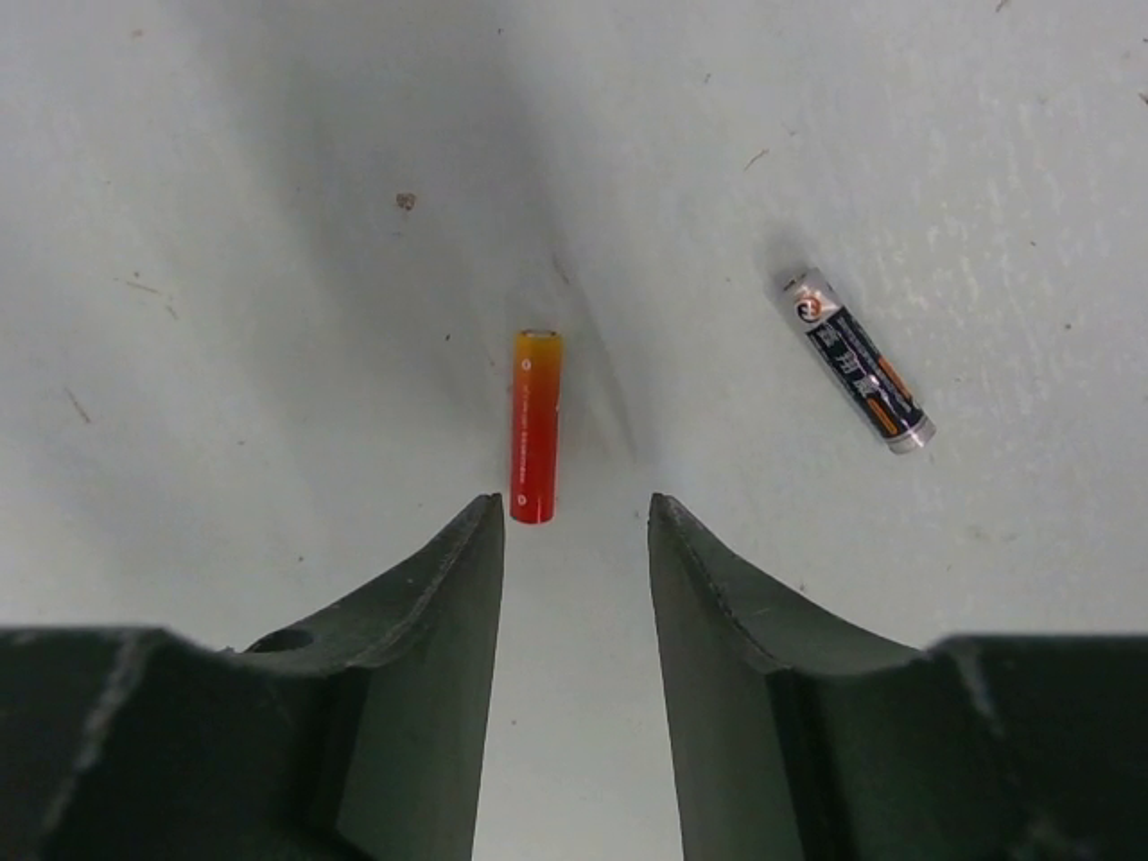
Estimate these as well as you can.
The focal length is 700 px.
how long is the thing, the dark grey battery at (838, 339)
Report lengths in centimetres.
About 4.3 centimetres.
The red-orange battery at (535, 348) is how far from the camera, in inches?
About 5.9 inches.
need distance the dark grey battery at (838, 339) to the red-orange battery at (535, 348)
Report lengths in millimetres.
About 61 millimetres.
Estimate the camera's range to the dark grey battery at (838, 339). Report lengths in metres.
About 0.137 metres.
